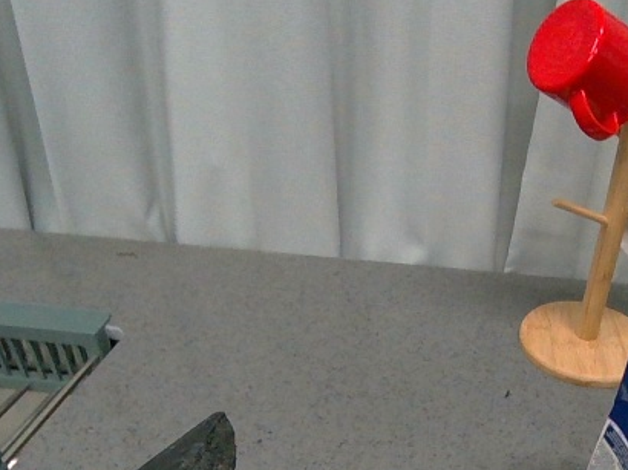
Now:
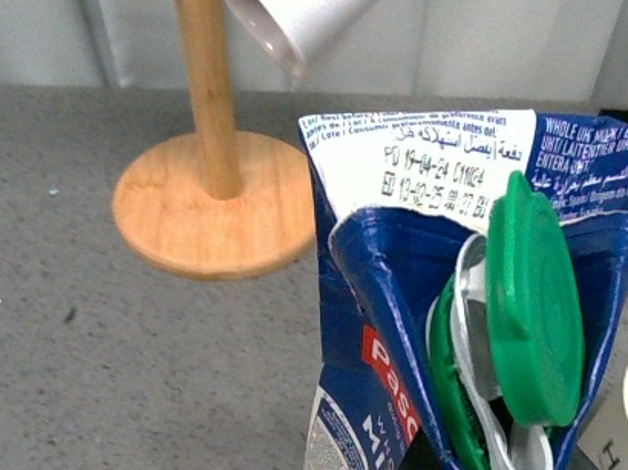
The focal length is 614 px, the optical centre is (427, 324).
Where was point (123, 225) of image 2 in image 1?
[530, 349]
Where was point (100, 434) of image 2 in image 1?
[538, 457]
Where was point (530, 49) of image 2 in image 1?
out of view
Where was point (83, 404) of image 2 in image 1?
[525, 441]
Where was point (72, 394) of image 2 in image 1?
[518, 434]
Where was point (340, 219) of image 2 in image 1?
moved
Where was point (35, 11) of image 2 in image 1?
[475, 228]
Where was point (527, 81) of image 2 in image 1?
out of view
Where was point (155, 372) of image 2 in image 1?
[562, 431]
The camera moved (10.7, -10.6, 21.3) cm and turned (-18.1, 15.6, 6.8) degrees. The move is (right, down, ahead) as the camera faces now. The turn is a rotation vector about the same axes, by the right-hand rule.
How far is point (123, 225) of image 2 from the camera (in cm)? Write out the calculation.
Match in image 1: (530, 349)
Lens distortion: small
With the camera's turn undone = (530, 349) rotated by (18.1, -15.6, -6.8) degrees = (352, 148)
Disparity in x = 352 - 123 = 229 px
Pixels from centre = 352 - 427 = -75 px
Depth = (focal length · move right - pixels from centre · move ahead) / disparity = (614 · 10.7 - (-75) · 21.3) / 229 = (6569.8 - (-1597.5)) / 229 = 8167.3 / 229 = 35.7 cm
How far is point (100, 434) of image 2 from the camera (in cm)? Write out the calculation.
Match in image 1: (538, 457)
Lens distortion: small
With the camera's turn undone = (538, 457) rotated by (18.1, -15.6, -6.8) degrees = (371, 256)
Disparity in x = 371 - 100 = 271 px
Pixels from centre = 371 - 427 = -56 px
Depth = (focal length · move right - pixels from centre · move ahead) / disparity = (614 · 10.7 - (-56) · 21.3) / 271 = (6569.8 - (-1192.8)) / 271 = 7762.6 / 271 = 28.6 cm
